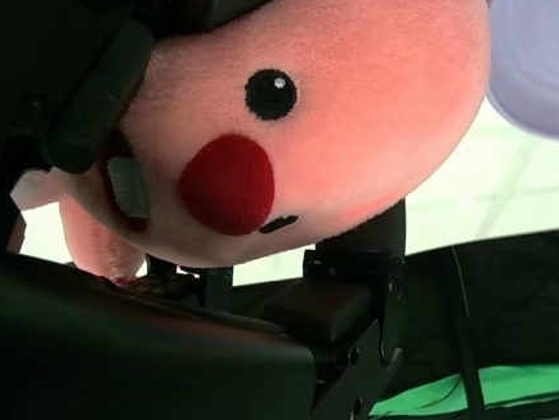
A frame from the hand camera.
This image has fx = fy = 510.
| 3D distance between point (251,358) and point (350,23) | 2.4 inches |
| point (495,343) depth value | 27.8 inches |
| farther of point (139,379) and point (451,313) | point (451,313) |
| point (350,23) distance from lens | 3.6 inches |
| camera range gap point (423,406) over point (251,358) | 27.1 inches |
